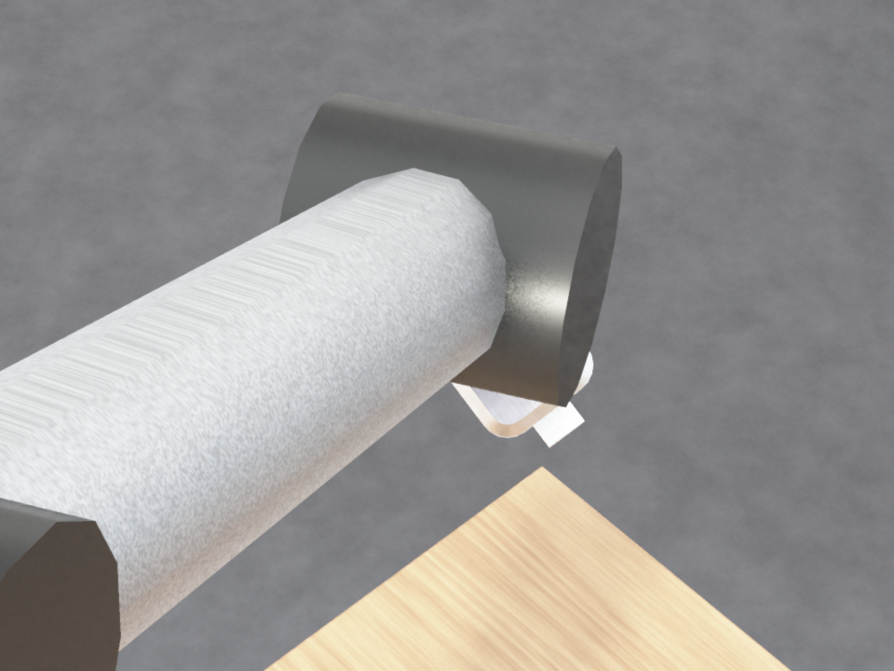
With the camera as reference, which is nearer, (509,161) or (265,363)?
(265,363)

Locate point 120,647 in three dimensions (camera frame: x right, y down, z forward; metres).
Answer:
(-0.063, 0.060, 0.391)

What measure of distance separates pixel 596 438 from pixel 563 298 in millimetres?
1819

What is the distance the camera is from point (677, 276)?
2.549 metres

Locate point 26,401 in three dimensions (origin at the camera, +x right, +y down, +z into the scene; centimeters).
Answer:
(-8.0, 1.3, 38.8)

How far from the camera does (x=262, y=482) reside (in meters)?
0.431

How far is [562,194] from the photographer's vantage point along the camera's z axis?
0.566 meters

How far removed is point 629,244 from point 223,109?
596 mm

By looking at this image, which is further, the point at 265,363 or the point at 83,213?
the point at 83,213

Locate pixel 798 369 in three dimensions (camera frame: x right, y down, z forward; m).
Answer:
(0.422, 0.041, 2.442)

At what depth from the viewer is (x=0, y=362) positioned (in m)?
2.452

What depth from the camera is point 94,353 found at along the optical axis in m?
0.414

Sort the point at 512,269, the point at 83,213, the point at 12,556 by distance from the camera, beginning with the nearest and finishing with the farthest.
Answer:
the point at 12,556 < the point at 512,269 < the point at 83,213

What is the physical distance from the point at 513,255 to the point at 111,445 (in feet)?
0.650

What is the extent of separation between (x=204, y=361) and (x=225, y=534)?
0.037 meters

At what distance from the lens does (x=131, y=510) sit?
38.4 cm

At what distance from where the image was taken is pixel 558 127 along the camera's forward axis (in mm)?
2740

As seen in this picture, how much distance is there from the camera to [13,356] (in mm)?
2460

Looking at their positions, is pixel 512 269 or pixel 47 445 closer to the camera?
pixel 47 445

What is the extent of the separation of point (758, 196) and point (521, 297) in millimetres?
2125

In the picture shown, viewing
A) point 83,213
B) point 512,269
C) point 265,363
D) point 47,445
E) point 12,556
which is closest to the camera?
point 12,556

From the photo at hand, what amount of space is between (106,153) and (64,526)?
242.7cm

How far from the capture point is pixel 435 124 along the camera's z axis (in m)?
0.589
